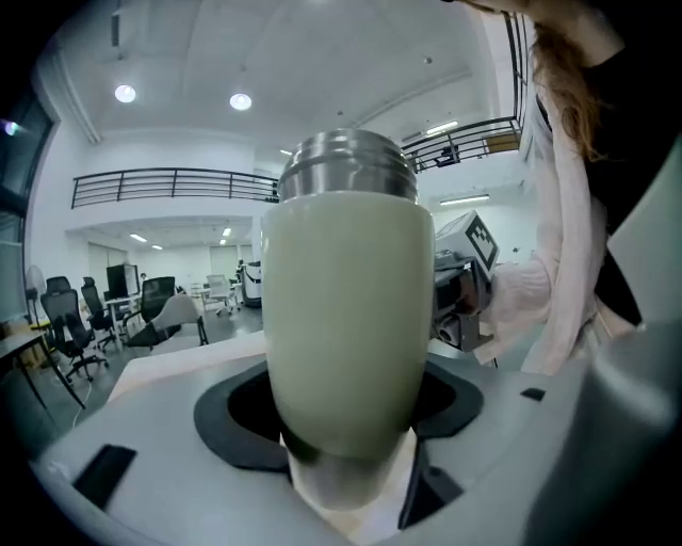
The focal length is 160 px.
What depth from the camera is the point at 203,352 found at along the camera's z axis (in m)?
0.39

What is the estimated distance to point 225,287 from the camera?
2.95 meters

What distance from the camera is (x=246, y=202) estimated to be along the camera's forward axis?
153.96 inches

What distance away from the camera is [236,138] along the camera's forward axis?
3.47 m

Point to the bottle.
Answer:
[346, 321]

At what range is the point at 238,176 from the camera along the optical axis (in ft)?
12.29
